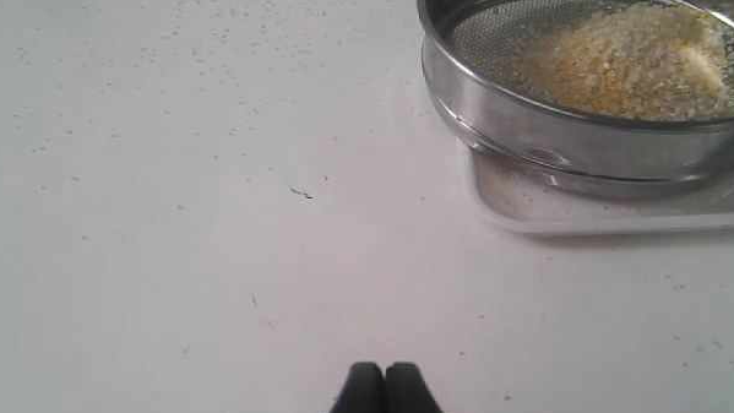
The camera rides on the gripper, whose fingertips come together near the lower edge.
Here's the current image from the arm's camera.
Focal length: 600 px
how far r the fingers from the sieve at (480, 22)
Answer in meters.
0.324 meters
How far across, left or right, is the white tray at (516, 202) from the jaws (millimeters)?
right by 71 millimeters
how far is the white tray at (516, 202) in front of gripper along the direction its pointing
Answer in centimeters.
19.4 centimeters
